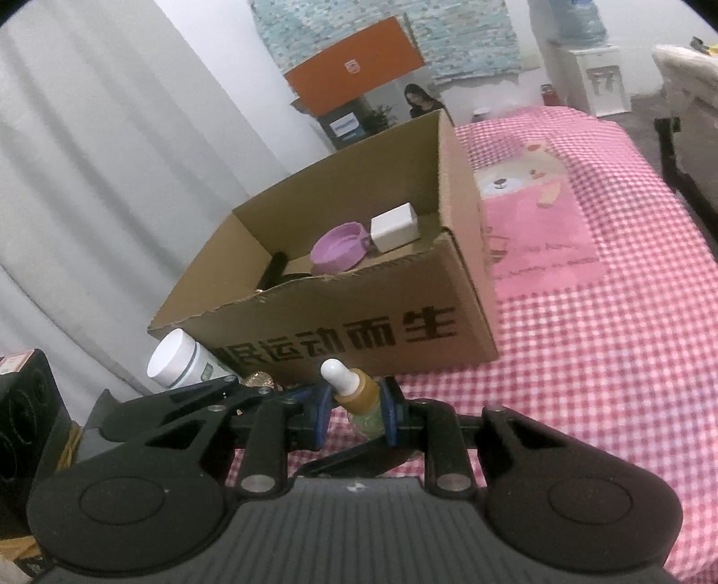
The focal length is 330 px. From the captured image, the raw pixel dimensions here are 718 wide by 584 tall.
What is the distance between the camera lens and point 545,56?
43.42 inches

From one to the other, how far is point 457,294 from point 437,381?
0.082 meters

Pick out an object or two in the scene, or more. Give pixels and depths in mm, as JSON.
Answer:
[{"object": "open cardboard box", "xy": [359, 332], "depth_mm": 209}, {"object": "white jar", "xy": [180, 360], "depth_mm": 236}, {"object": "pink-and-white checked cloth", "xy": [605, 360], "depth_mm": 162}, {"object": "pink bear panel", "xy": [533, 215], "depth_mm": 278}]

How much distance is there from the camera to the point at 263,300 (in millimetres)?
201

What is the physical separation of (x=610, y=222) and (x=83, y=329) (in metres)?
1.274

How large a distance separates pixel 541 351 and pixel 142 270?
127.6 cm

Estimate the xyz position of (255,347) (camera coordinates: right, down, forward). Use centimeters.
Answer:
(-8.0, 3.3, 25.4)

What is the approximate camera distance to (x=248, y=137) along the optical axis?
1282mm

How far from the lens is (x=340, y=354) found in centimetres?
23.6

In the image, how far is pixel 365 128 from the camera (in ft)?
3.485

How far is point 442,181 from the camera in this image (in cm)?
17.6

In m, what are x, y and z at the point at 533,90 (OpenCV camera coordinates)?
(0.895, -1.089, 1.260)

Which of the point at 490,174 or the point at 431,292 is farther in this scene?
the point at 490,174

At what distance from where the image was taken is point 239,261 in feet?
1.363

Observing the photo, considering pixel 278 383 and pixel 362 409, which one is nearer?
pixel 362 409

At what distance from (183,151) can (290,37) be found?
0.855 metres

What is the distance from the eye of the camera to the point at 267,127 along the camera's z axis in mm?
1334

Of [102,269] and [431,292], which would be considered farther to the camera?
[102,269]
